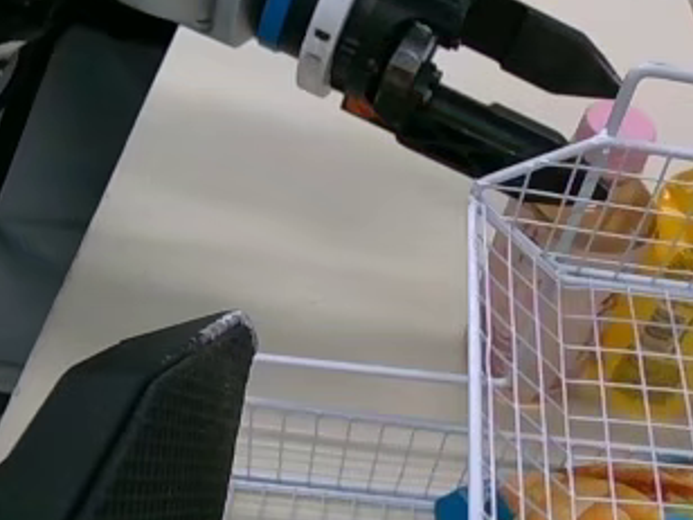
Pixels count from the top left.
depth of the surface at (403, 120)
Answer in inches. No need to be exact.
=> 12
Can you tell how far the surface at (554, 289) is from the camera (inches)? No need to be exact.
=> 11
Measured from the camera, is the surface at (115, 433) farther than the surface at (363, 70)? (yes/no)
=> no
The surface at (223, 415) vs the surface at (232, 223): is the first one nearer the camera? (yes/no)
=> yes
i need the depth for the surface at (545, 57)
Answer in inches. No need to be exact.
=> 14
